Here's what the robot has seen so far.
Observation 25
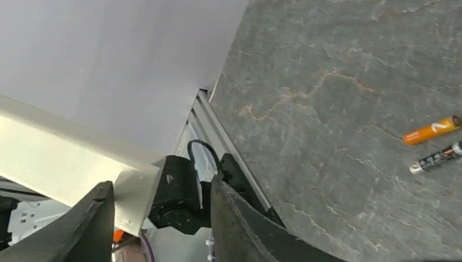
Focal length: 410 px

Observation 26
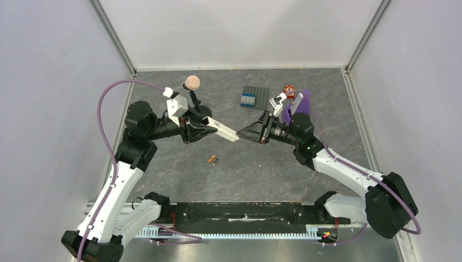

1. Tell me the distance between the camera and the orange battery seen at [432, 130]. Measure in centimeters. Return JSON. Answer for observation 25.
{"value_cm": 34.0}
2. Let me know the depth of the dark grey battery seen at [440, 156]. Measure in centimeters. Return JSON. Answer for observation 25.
{"value_cm": 33.3}
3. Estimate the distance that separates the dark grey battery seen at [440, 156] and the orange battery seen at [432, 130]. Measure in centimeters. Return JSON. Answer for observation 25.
{"value_cm": 2.1}
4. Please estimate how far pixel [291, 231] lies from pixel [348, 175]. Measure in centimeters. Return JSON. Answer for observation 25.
{"value_cm": 10.3}
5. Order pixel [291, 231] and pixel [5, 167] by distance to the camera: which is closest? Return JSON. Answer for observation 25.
{"value": "pixel [5, 167]"}
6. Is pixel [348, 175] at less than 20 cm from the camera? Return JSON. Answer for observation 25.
{"value": false}
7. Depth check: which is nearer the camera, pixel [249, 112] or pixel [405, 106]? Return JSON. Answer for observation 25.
{"value": "pixel [405, 106]"}
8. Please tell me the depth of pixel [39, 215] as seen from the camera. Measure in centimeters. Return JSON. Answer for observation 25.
{"value_cm": 50.2}
